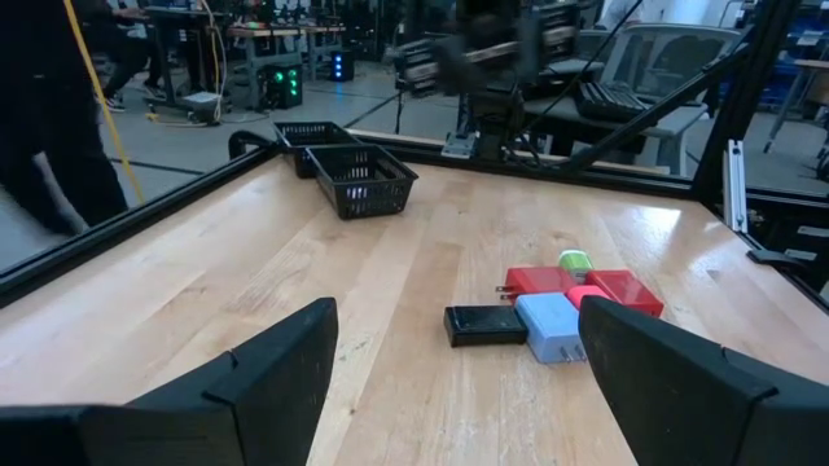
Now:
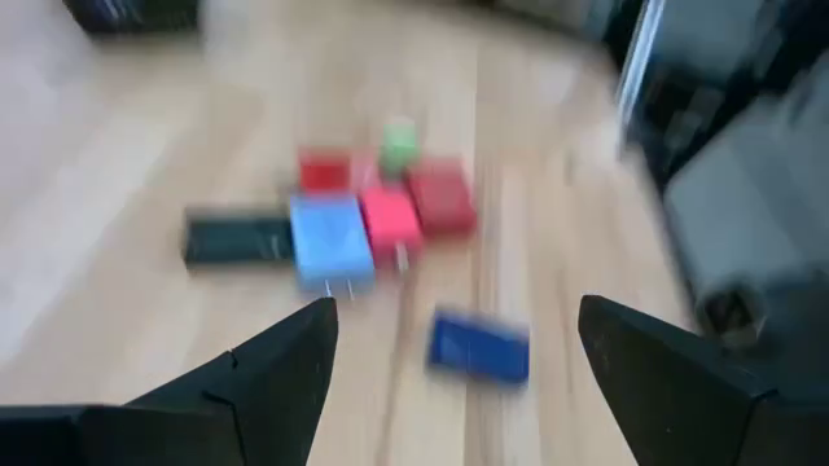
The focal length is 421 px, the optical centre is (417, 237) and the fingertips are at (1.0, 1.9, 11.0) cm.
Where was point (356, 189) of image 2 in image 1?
[559, 285]
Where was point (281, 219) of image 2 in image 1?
[508, 307]
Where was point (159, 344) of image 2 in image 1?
[450, 396]
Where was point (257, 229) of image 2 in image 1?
[493, 314]
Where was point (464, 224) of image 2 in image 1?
[654, 308]
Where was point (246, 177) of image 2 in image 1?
[467, 289]
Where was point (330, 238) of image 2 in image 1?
[556, 315]
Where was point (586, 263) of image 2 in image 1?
[769, 340]
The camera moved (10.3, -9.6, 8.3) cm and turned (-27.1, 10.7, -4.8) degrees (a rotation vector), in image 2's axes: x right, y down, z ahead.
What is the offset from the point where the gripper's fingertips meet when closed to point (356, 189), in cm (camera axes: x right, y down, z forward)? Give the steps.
In image 1: (559, 285)
Lens distortion: small
Without the rotation = (559, 285) rotated by (27.1, -10.7, 4.8) degrees = (484, 90)
Parallax in x = 484 - 356 = 128 px
Pixels from centre = 484 - 417 = 67 px
Depth = (focal length * move right - pixels from centre * move ahead) / parallax = (421 * 10.3 - 67 * 8.3) / 128 = (4336.3 - 556.1) / 128 = 3780.2 / 128 = 29.5 cm
Right of the camera = (x - centre x) * depth / focal length = (356 - 417) * 29.5 / 421 = -4.3 cm
Down from the camera = (y - centre y) * depth / focal length = (189 - 237) * 29.5 / 421 = -3.4 cm
Offset = (right, down, depth) - fingertips = (-4.3, -3.4, 29.5) - (1.0, 1.9, 11.0) = (-5.3, -5.3, 18.5) cm
Would closing now pinch that exact spot? no
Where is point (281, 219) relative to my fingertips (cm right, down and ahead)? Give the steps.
In image 1: (508, 307)
Lens distortion: small
Without the rotation = (508, 307) rotated by (27.1, -10.7, 4.8) degrees = (431, 108)
Parallax in x = 431 - 281 = 150 px
Pixels from centre = 431 - 417 = 14 px
Depth = (focal length * move right - pixels from centre * move ahead) / parallax = (421 * 10.3 - 14 * 8.3) / 150 = (4336.3 - 116.2) / 150 = 4220.1 / 150 = 28.1 cm
Right of the camera = (x - centre x) * depth / focal length = (281 - 417) * 28.1 / 421 = -9.1 cm
Down from the camera = (y - centre y) * depth / focal length = (219 - 237) * 28.1 / 421 = -1.2 cm
Offset = (right, down, depth) - fingertips = (-9.1, -1.2, 28.1) - (1.0, 1.9, 11.0) = (-10.1, -3.1, 17.1) cm
Would closing now pinch that exact spot? no
